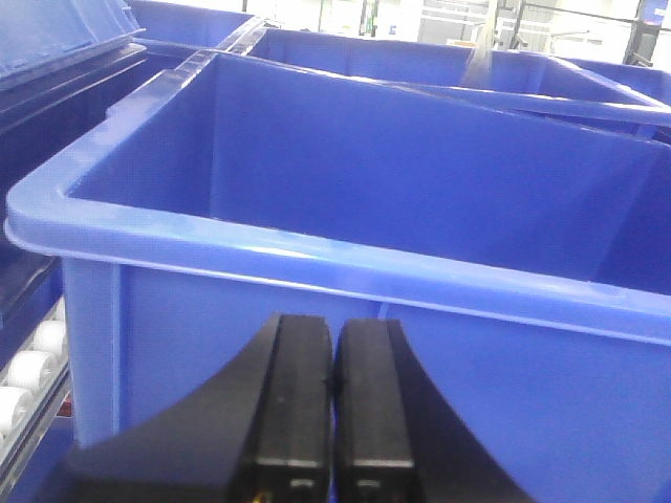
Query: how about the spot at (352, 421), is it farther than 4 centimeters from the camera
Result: Yes
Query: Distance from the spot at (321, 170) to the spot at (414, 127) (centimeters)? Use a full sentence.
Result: In the real scene, the spot at (414, 127) and the spot at (321, 170) are separated by 10 centimeters, point to point.
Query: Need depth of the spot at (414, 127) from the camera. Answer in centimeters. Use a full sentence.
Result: From the lens, the spot at (414, 127) is about 50 centimeters away.
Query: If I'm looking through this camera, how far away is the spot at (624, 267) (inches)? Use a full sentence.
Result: From the lens, the spot at (624, 267) is about 21 inches away.
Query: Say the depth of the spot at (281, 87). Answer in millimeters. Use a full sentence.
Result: The spot at (281, 87) lies at roughly 493 millimeters from the camera.
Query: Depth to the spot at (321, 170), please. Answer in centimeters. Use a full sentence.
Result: From the lens, the spot at (321, 170) is about 52 centimeters away.
